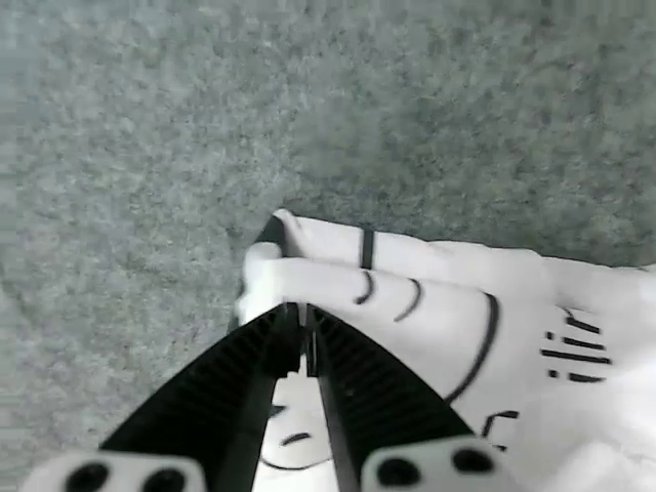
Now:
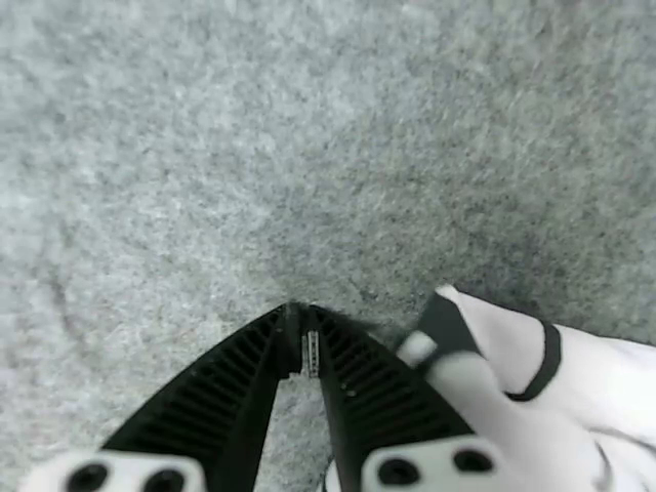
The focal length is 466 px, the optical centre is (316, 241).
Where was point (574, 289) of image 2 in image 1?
[396, 207]
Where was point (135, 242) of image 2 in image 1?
[48, 214]
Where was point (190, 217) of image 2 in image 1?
[84, 189]
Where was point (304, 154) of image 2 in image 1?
[159, 127]
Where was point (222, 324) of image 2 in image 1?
[126, 272]
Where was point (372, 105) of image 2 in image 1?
[200, 83]
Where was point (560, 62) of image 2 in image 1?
[331, 32]
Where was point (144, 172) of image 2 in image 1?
[44, 159]
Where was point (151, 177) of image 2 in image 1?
[50, 162]
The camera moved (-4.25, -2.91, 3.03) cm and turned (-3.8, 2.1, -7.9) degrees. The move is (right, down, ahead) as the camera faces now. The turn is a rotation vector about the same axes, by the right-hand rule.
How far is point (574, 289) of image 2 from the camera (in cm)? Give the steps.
Match in image 1: (396, 207)
Lens distortion: small
Corrected for the turn = (396, 207) rotated by (3.8, -2.1, 7.9) degrees = (385, 186)
Disparity in x = 385 - 574 = -189 px
Pixels from centre = 385 - 316 = 69 px
Depth = (focal length × move right - pixels from centre × move ahead) / disparity = (466 × (-4.25) - 69 × 3.03) / (-189) = (-1980.5 - 209.07) / (-189) = -2189.57 / (-189) = 11.6 cm
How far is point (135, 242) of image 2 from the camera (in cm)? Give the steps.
Match in image 1: (48, 214)
Lens distortion: small
Corrected for the turn = (48, 214) rotated by (3.8, -2.1, 7.9) degrees = (31, 143)
Disparity in x = 31 - 135 = -104 px
Pixels from centre = 31 - 316 = -285 px
Depth = (focal length × move right - pixels from centre × move ahead) / disparity = (466 × (-4.25) - (-285) × 3.03) / (-104) = (-1980.5 - (-863.55)) / (-104) = -1116.95 / (-104) = 10.7 cm
